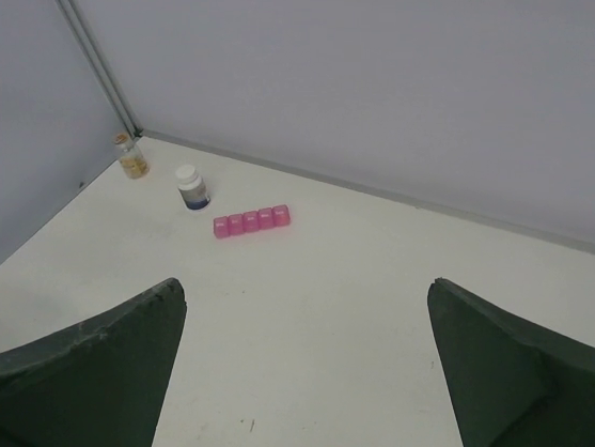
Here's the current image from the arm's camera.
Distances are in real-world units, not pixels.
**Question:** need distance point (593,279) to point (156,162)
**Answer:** about 89.1cm

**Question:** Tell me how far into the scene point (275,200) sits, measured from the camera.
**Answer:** about 83.7cm

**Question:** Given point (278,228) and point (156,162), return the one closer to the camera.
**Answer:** point (278,228)

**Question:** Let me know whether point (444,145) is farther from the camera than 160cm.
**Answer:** no

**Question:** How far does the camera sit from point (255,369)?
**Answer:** about 60.8cm

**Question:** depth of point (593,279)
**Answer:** about 62.4cm

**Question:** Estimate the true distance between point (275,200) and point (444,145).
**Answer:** about 33.7cm

